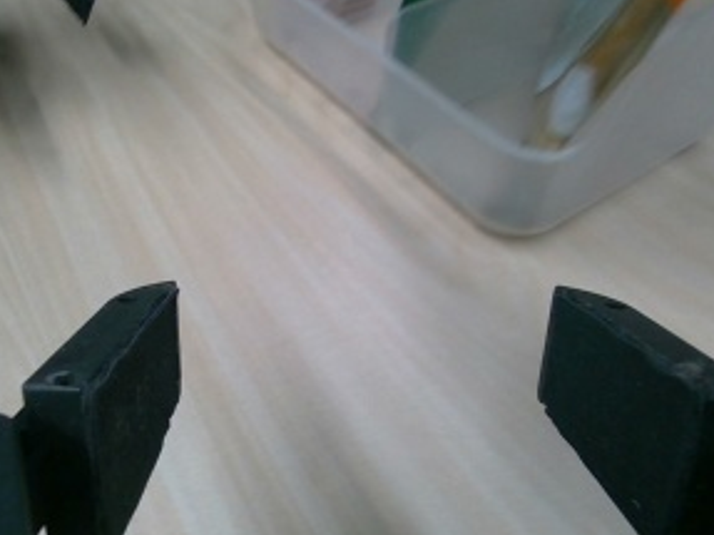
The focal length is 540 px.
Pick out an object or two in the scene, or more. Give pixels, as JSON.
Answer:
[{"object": "bin", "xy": [528, 115]}]

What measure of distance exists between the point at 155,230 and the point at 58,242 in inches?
1.65

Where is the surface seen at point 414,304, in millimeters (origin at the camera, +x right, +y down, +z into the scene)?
(21, 14, 204)

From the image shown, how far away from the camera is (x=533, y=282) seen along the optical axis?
21.1 cm

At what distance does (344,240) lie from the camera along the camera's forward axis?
0.223 m

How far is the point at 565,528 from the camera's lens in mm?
158

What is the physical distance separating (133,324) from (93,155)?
0.697 feet

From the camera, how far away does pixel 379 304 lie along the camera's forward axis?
0.204 meters

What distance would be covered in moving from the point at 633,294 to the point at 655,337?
0.142 meters

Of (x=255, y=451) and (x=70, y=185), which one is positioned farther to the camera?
(x=70, y=185)

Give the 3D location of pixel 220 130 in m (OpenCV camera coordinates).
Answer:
(-0.069, -0.069, 0.267)

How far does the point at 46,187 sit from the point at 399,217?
6.48 inches

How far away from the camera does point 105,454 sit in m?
0.065

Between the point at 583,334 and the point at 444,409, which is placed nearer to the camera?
the point at 583,334

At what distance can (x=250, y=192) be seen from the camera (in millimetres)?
240

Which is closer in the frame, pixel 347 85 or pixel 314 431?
pixel 314 431

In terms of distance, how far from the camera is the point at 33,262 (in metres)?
0.215

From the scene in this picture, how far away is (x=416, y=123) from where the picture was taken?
22.1 centimetres
